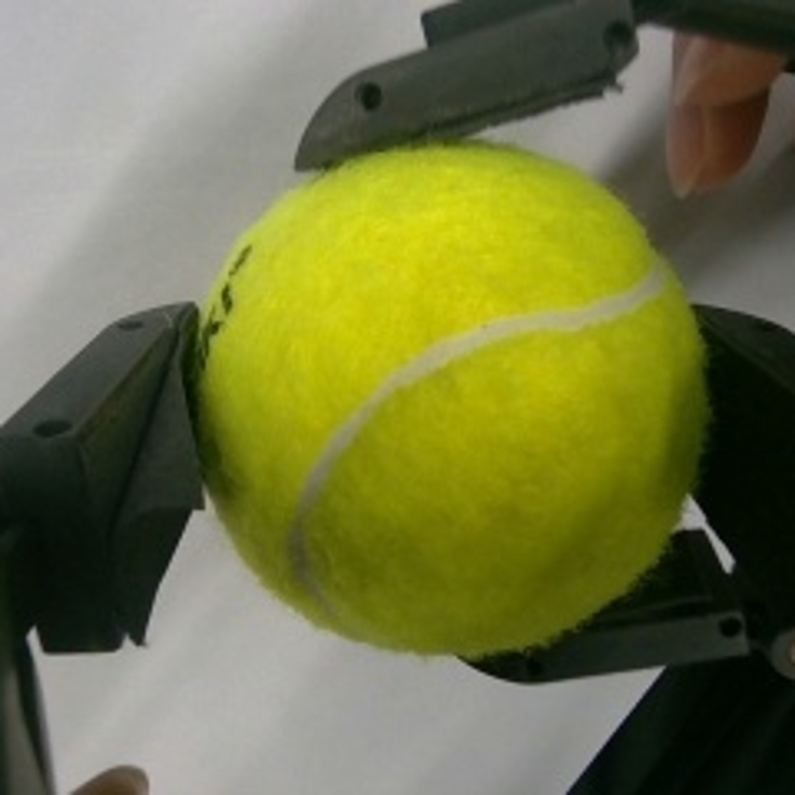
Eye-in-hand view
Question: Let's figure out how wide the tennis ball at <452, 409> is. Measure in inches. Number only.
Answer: 2.3

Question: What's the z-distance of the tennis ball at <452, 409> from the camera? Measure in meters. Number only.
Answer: 0.072

